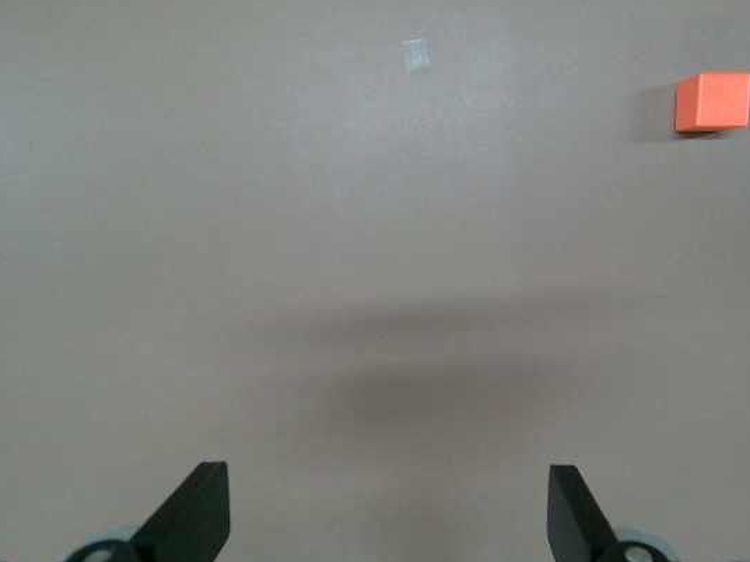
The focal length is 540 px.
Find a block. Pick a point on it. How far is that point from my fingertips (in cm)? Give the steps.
Where the fingertips would meet: pixel (391, 475), depth ≈ 16.4 cm
Block: pixel (715, 97), depth ≈ 50.4 cm
Ahead = object depth - fingertip depth = 50.4 - 16.4 = 34.0 cm
Right of the fingertips ≈ 28.2 cm
Down from the fingertips ≈ -22.5 cm
Distance = √(ahead² + right² + down²) = √(34.0² + 28.2² + (-22.5)²) = 49.6 cm
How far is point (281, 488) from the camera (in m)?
0.619
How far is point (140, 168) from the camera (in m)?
0.566
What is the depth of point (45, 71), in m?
0.552
